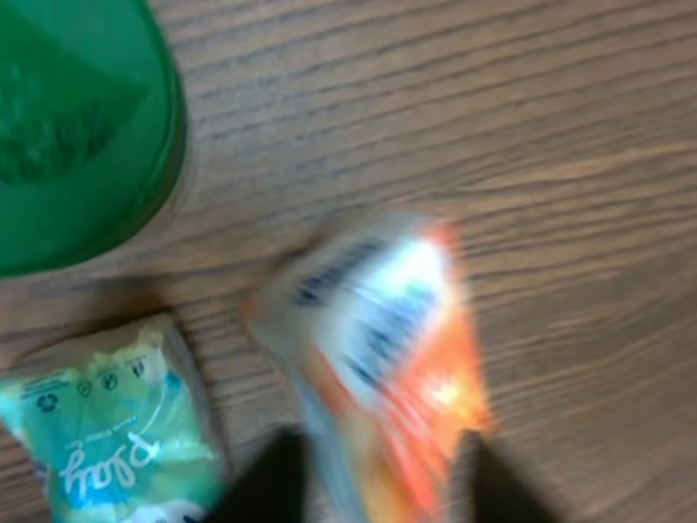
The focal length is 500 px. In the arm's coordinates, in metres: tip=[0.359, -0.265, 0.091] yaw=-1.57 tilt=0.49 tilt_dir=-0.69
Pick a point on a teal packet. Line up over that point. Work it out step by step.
Teal packet: pixel (101, 402)
Where the gripper would land: (298, 345)
Error right in the picture ~ -0.061 m
Error up in the picture ~ -0.006 m
Picture right, in the arm's axes = (cos(yaw), sin(yaw)) = (cos(-1.57), sin(-1.57)) = (0.001, -1.000)
Picture up, in the arm's axes = (-sin(yaw), cos(yaw)) = (1.000, 0.001)
Move = error right * picture right + error up * picture up = -0.061 * (0.001, -1.000) + (-0.006) * (1.000, 0.001) = (-0.006, 0.061) m
New position = tip + move = (0.359, -0.265) + (-0.006, 0.061) = (0.353, -0.204) m
Length of the move = sqrt((-0.006)**2 + 0.061**2) = 0.061 m
Lined up before the move (within 0.02 m)? 0.061 >= 0.02, so no
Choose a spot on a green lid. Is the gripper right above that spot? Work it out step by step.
Green lid: pixel (40, 109)
Where the gripper would land: (298, 345)
Error right in the picture ~ -0.057 m
Error up in the picture ~ 0.062 m
Picture right, in the arm's axes = (cos(yaw), sin(yaw)) = (cos(-1.57), sin(-1.57)) = (0.001, -1.000)
Picture up, in the arm's axes = (-sin(yaw), cos(yaw)) = (1.000, 0.001)
Move = error right * picture right + error up * picture up = -0.057 * (0.001, -1.000) + 0.062 * (1.000, 0.001) = (0.062, 0.057) m
New position = tip + move = (0.359, -0.265) + (0.062, 0.057) = (0.421, -0.208) m
Length of the move = sqrt(0.062**2 + 0.057**2) = 0.084 m
Lined up (within 0.02 m)? 0.084 >= 0.02, so no
